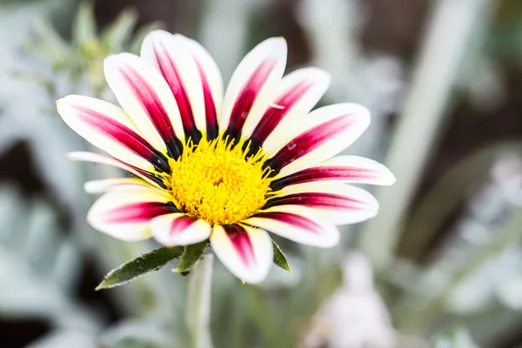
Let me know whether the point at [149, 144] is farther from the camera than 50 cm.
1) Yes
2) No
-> 2
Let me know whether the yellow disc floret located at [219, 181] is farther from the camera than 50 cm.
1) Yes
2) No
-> 2
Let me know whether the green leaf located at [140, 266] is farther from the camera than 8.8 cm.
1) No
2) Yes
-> 2
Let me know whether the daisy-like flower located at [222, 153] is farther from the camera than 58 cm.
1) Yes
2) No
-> 2
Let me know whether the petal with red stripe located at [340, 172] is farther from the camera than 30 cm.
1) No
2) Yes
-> 1
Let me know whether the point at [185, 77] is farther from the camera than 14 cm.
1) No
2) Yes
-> 2
